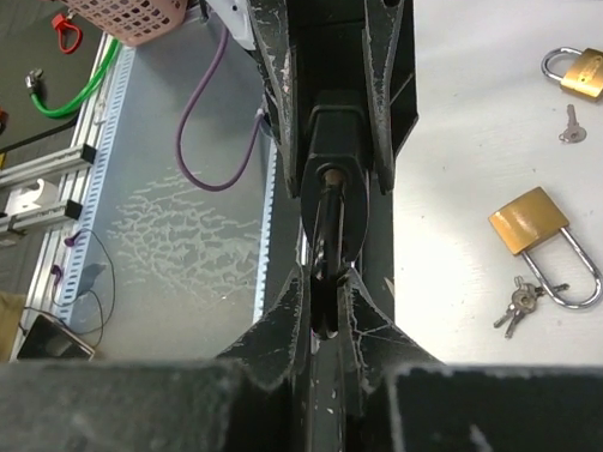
width of the padlock near [529, 221], in cm? Don't use digits. Five centimetres
Figure out the length of the padlock near [529, 221]. Answer in cm. Don't use digits. Eleven centimetres
distance camera the key near [574, 134]
Answer in cm. Don't use digits. Forty-five centimetres
